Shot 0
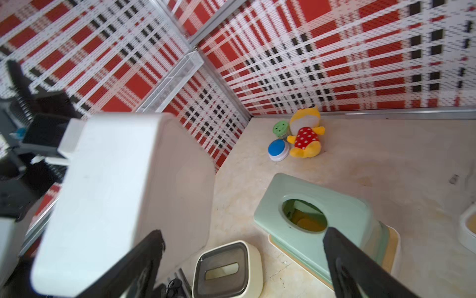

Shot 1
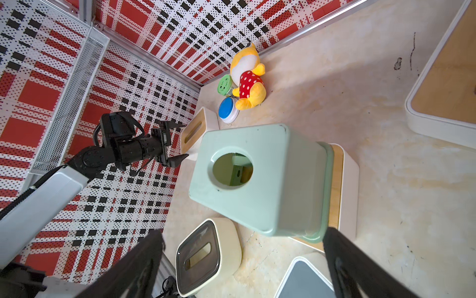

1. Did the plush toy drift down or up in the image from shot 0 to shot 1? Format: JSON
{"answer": "up"}
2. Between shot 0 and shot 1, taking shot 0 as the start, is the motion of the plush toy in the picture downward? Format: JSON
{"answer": "no"}
